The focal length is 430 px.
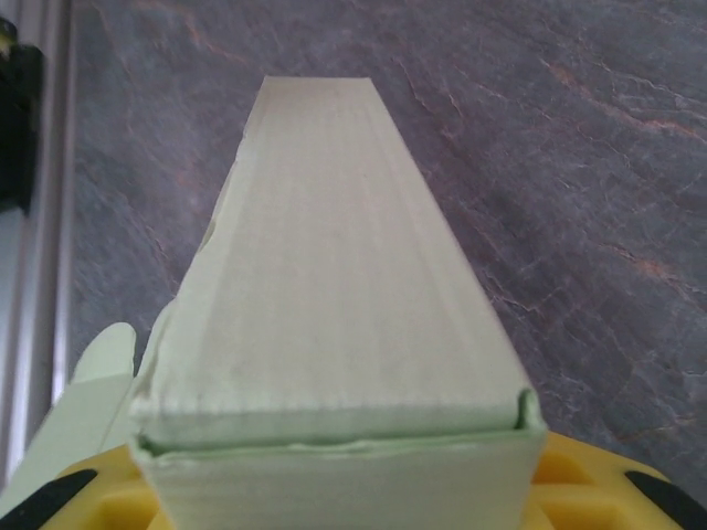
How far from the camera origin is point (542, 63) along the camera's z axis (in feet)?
1.100

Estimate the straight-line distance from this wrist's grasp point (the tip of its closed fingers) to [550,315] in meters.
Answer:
0.192

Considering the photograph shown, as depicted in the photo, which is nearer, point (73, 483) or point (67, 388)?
point (73, 483)

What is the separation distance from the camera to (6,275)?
311 millimetres

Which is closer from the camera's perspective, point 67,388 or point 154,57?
point 67,388

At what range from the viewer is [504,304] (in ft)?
0.841

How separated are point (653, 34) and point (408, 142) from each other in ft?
0.696

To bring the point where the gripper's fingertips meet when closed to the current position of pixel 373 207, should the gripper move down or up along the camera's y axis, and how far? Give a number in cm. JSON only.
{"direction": "up", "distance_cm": 4.4}

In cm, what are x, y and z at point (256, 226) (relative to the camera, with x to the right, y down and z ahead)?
(-1.5, -0.5, 6.3)

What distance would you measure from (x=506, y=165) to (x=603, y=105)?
0.291ft

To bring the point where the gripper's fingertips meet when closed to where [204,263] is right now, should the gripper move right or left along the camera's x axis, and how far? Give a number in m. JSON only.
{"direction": "left", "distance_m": 0.020}

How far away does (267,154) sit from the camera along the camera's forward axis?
0.088 metres

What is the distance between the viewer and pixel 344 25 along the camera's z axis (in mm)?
388

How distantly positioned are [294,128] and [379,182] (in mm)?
36

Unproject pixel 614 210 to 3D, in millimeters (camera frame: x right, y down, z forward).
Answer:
(163, -32, 272)

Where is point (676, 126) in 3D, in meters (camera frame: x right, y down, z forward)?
(0.218, -0.093, 0.293)

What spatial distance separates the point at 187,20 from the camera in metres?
0.426

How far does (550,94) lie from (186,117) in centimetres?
29.4

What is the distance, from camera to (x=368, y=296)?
5.1 cm

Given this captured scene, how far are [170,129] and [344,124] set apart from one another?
30.7cm

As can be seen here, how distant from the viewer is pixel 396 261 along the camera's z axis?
0.187ft

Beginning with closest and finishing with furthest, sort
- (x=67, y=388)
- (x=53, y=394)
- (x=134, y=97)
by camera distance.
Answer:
1. (x=67, y=388)
2. (x=53, y=394)
3. (x=134, y=97)

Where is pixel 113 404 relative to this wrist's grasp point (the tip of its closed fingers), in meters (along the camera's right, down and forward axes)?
(-0.123, 0.036, 0.120)

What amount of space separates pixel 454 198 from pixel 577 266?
0.289 feet

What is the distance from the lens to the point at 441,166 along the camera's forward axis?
0.306m

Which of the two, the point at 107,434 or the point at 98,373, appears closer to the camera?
the point at 107,434

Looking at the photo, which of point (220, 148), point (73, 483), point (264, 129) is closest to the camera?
point (73, 483)
